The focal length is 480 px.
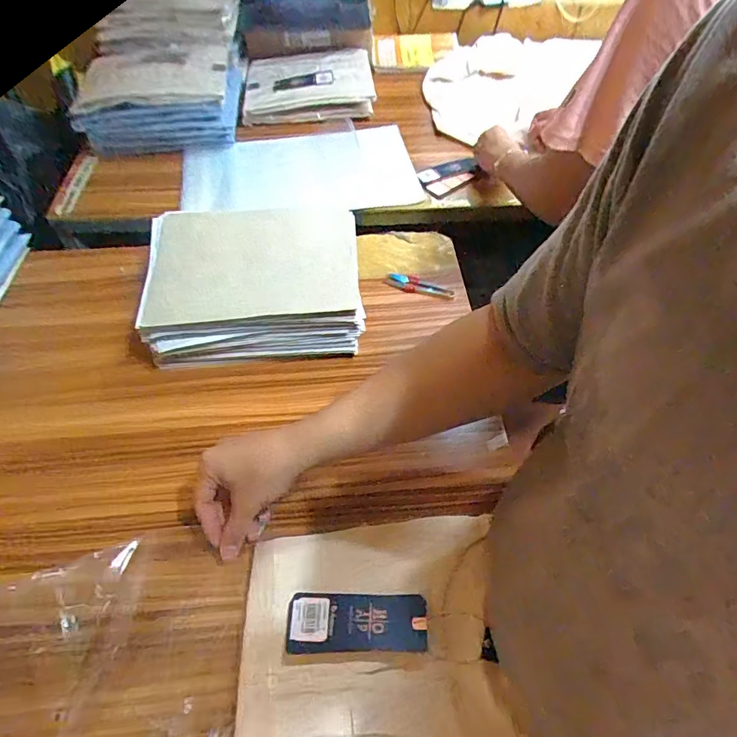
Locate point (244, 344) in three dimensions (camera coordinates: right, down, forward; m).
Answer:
(-0.152, -0.030, 0.587)

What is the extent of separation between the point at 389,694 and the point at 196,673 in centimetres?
17.3

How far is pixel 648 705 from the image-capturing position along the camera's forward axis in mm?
228

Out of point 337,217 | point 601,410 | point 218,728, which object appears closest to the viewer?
point 601,410

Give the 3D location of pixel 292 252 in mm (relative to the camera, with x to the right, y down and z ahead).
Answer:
(-96, -147, 607)

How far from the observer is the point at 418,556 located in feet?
1.499

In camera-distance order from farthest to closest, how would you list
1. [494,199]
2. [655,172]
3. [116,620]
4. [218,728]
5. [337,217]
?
[494,199] → [337,217] → [116,620] → [218,728] → [655,172]

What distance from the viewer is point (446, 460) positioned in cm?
54.8

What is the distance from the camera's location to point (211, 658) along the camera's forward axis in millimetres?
432

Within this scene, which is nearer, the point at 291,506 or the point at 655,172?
the point at 655,172

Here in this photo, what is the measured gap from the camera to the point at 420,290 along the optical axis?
27.12 inches

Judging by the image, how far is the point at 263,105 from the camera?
898 millimetres

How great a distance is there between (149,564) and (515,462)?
1.305 ft

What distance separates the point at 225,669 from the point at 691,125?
0.509 m

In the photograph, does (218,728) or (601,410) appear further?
(218,728)

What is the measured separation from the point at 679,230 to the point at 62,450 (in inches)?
23.71

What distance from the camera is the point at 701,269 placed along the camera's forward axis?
0.626 ft

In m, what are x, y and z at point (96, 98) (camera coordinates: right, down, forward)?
(-0.428, -0.426, 0.756)

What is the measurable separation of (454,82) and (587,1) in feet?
1.407

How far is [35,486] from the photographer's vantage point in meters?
0.513

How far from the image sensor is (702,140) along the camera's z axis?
0.200 m

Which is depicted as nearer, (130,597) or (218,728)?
(218,728)

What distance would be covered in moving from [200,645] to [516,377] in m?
0.373
